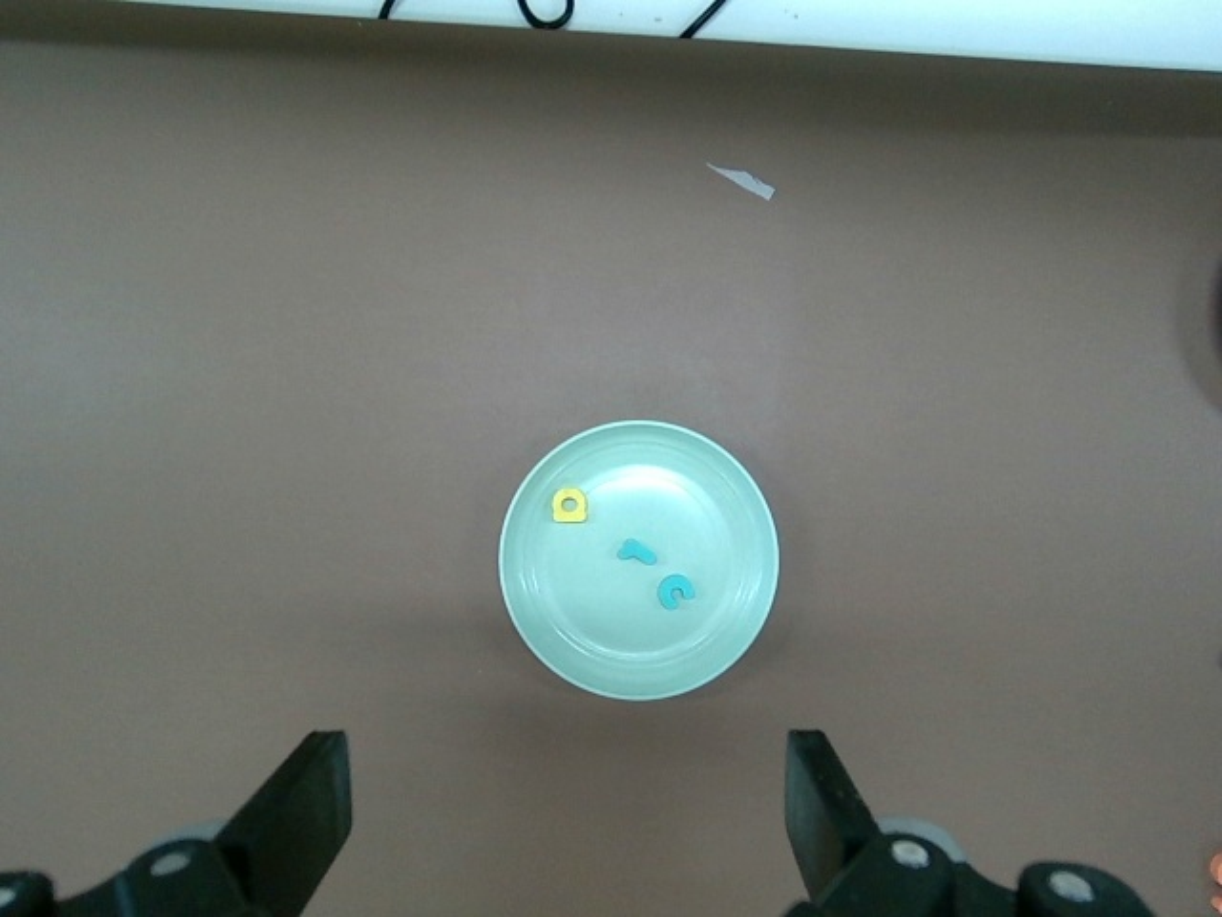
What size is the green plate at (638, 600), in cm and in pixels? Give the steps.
True span ≈ 19.7 cm
Opposite edges: (639, 421), (639, 698)
Span in pixels = 698 - 421 = 277 px
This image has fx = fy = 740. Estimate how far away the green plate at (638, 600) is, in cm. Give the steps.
Depth = focal length × true span / span in pixels = 740 × 19.7 / 277 = 52.6 cm
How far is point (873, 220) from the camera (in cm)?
55.4
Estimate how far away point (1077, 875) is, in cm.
9.6
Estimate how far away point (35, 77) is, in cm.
56.7
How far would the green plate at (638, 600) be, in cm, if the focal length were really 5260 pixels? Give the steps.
Depth = focal length × true span / span in pixels = 5260 × 19.7 / 277 = 374.1 cm
